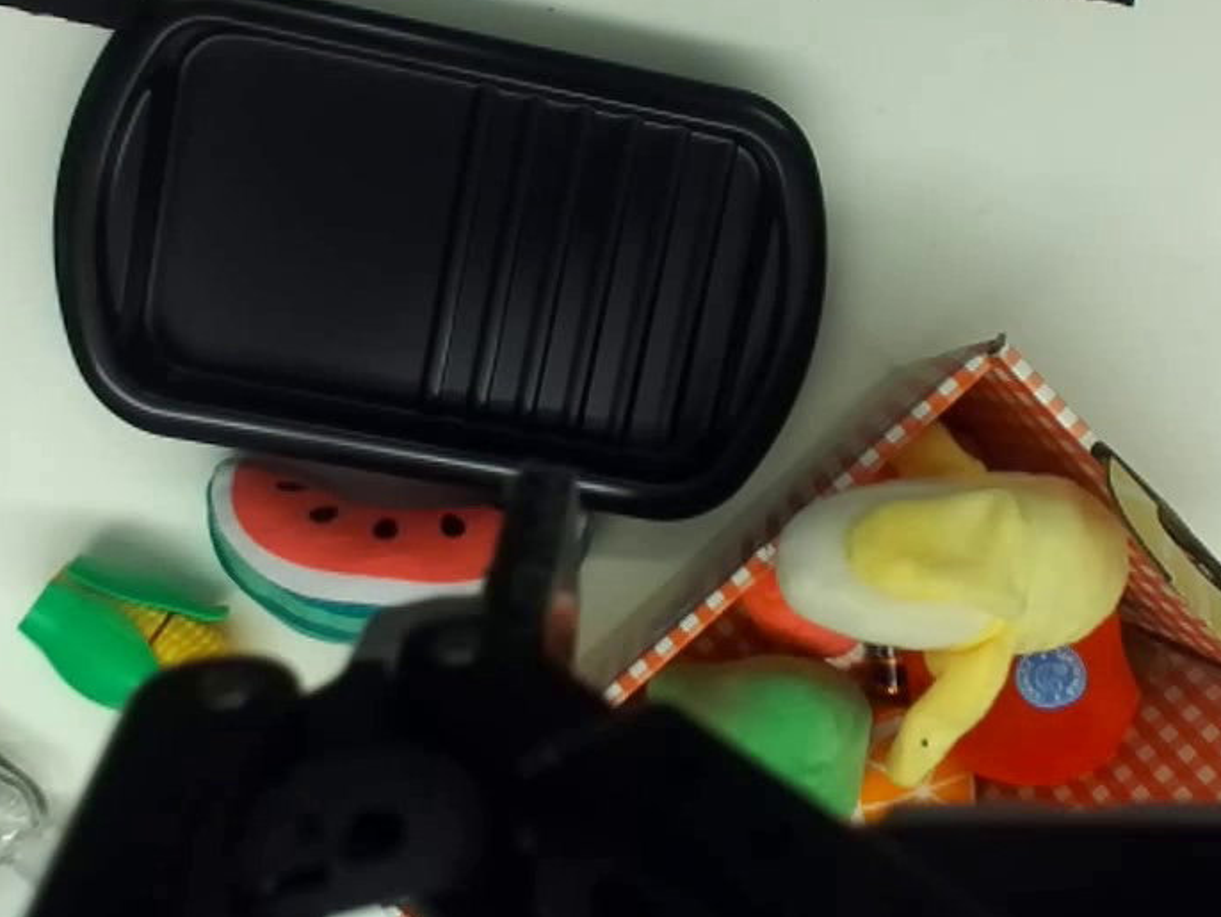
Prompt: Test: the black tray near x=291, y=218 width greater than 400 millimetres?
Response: nope

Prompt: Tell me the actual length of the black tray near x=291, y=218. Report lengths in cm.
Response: A ruler laid along the black tray near x=291, y=218 would read about 25.9 centimetres.

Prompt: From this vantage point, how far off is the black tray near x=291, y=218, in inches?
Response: The camera sees the black tray near x=291, y=218 at a depth of 17.9 inches.

